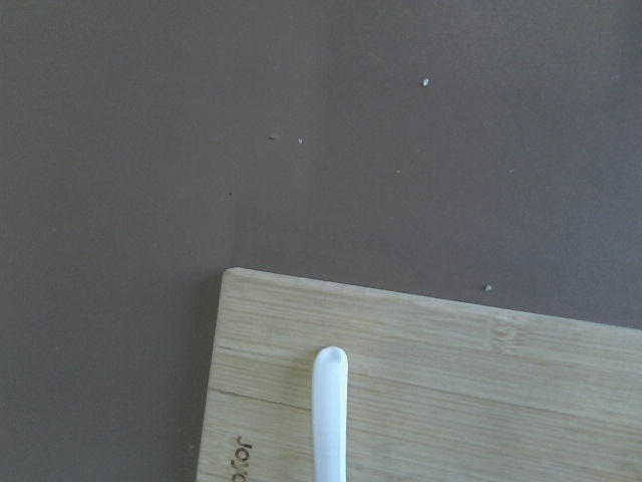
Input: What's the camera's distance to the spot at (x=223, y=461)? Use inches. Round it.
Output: 10
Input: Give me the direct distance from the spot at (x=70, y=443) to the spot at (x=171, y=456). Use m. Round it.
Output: 0.07
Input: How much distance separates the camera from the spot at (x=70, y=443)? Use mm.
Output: 279
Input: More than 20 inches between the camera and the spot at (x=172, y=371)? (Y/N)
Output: N
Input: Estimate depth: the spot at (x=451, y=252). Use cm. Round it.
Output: 24
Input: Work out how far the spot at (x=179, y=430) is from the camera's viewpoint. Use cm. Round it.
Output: 27
